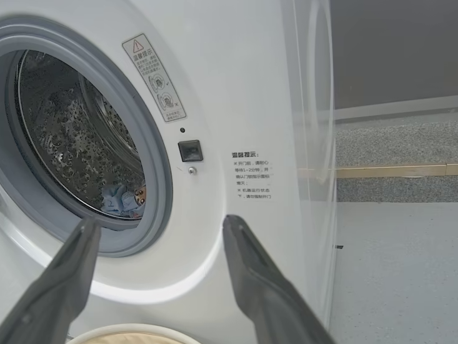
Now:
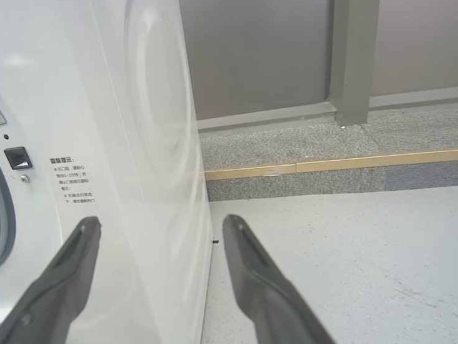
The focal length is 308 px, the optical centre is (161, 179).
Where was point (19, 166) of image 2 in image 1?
[189, 159]
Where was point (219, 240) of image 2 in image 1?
[343, 245]
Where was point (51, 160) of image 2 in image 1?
[233, 154]
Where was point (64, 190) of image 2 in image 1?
[239, 184]
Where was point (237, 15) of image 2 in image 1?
out of view
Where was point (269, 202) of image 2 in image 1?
[406, 207]
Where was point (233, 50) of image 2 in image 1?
[367, 34]
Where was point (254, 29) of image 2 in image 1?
[396, 8]
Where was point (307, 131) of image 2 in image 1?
out of view
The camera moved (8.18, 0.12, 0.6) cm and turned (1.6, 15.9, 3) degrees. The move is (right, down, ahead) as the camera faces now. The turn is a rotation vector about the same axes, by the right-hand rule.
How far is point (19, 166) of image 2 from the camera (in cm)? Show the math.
Match in image 1: (189, 159)
Lens distortion: small
Without the rotation = (189, 159) rotated by (-1.6, -15.9, -3) degrees = (102, 168)
Disparity in x = 102 - 19 = 83 px
Pixels from centre = 102 - 161 = -59 px
Depth = (focal length * move right - pixels from centre * move ahead) / disparity = (308 * 8.18 - (-59) * 0.6) / 83 = (2519.44 - (-35.4)) / 83 = 2554.84 / 83 = 30.8 cm
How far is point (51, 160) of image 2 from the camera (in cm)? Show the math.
Match in image 1: (233, 154)
Lens distortion: small
Without the rotation = (233, 154) rotated by (-1.6, -15.9, -3) degrees = (145, 162)
Disparity in x = 145 - 51 = 94 px
Pixels from centre = 145 - 161 = -16 px
Depth = (focal length * move right - pixels from centre * move ahead) / disparity = (308 * 8.18 - (-16) * 0.6) / 94 = (2519.44 - (-9.6)) / 94 = 2529.04 / 94 = 26.9 cm
